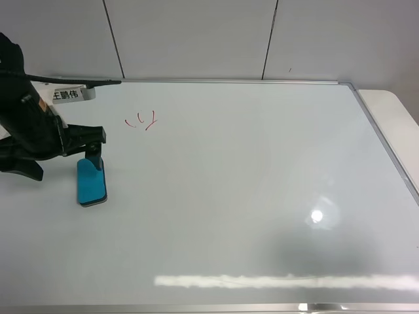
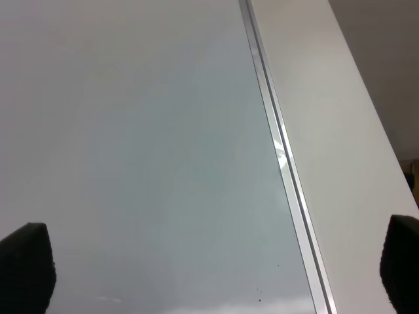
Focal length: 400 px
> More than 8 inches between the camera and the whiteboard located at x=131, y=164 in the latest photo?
Yes.
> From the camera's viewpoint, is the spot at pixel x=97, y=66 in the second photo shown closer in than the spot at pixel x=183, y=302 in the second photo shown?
No.
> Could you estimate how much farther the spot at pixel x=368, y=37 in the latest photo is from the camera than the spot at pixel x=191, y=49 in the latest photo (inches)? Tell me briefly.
About 9.1 inches.
